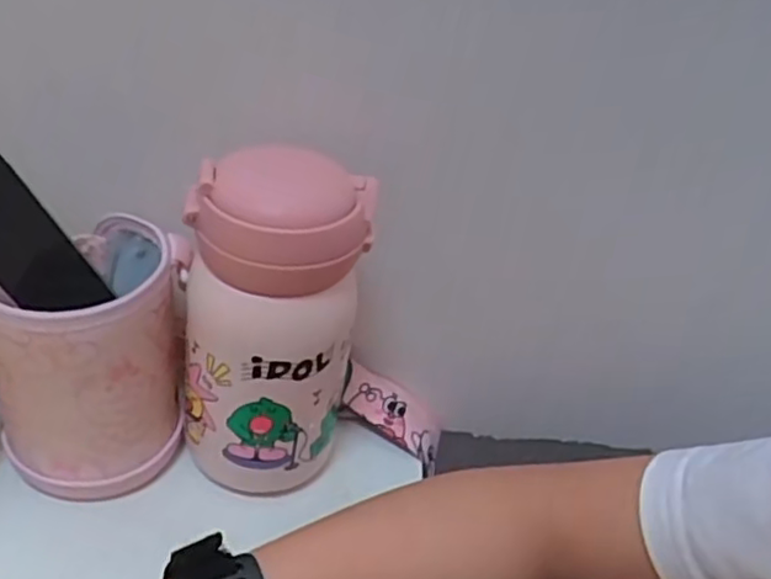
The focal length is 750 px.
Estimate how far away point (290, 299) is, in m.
0.346
